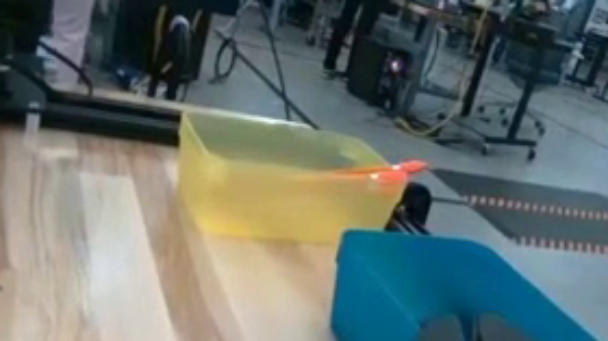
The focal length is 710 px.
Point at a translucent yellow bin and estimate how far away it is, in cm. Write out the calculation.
Position in the image: (263, 192)
Endpoints: (178, 169), (401, 194)
Apparent span = √((401 - 178)² + (194 - 169)²) = 224 px
Physical span ≈ 19.3 cm
Distance = focal length · physical span / apparent span = 710 · 19.3 / 224 = 61.2 cm
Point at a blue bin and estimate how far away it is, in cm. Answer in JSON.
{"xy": [413, 279], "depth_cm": 52.5}
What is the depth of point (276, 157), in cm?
69.7
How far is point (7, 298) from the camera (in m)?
0.408
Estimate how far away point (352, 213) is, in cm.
61.6
